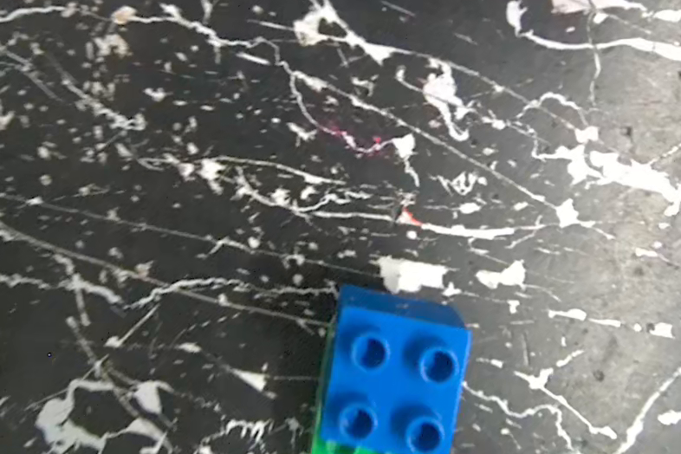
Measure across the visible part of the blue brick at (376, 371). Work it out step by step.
Physical size: about 3.1 cm
Edges: (330, 363), (460, 388)
Size in the image = sqrt((460 - 330)^2 + (388 - 363)^2) = 132 px
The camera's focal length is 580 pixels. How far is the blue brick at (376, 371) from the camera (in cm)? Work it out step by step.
Distance from the camera = focal length * physical size / size in the image = 580 * 3.1 / 132 = 13.6 cm
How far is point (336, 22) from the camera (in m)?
0.17
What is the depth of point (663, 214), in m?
0.17
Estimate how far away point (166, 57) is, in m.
0.17
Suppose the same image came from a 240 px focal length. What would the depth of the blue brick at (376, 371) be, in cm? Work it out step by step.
Distance from the camera = focal length * physical size / size in the image = 240 * 3.1 / 132 = 5.6 cm
